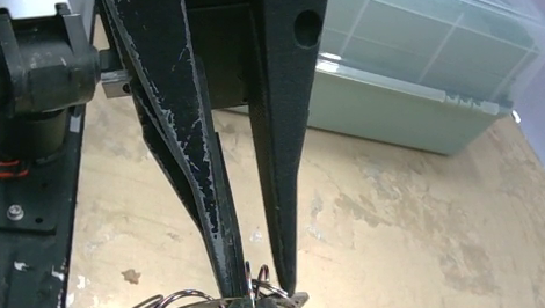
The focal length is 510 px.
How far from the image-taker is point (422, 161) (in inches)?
28.13

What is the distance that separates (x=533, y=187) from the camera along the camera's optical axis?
30.59 inches

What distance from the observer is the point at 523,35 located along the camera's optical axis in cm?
60.5

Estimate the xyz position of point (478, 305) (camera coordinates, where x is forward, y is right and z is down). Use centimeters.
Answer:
(56.2, 23.4, 17.2)

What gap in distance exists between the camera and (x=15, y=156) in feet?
1.485

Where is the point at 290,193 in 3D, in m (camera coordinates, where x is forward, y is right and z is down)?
(0.145, 0.005, 0.012)

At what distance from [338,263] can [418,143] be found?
257 millimetres

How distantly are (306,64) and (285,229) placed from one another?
47 millimetres

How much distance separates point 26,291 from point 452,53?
50.8cm

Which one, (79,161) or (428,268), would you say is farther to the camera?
(428,268)

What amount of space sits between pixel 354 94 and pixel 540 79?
479 millimetres

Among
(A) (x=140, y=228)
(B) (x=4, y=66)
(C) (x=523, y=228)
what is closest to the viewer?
(B) (x=4, y=66)

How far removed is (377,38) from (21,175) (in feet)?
1.283

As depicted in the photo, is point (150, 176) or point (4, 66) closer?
point (4, 66)

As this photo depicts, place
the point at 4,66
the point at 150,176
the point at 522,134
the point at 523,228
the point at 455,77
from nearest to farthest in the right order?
the point at 4,66 → the point at 150,176 → the point at 455,77 → the point at 523,228 → the point at 522,134

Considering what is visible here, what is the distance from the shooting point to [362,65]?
1.932ft

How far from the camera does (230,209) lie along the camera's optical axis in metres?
0.144

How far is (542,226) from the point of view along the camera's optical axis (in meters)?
0.714

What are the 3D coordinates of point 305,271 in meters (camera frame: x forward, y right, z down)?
(0.508, 0.034, 0.121)

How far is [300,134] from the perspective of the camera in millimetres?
143

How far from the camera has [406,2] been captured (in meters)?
0.547

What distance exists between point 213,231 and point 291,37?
0.057 m
